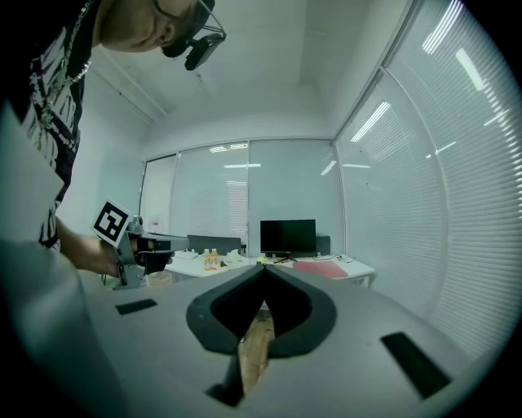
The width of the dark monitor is 35.5 centimeters.
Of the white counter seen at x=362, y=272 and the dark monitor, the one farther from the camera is the dark monitor.
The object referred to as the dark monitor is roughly 61.9 centimeters long.
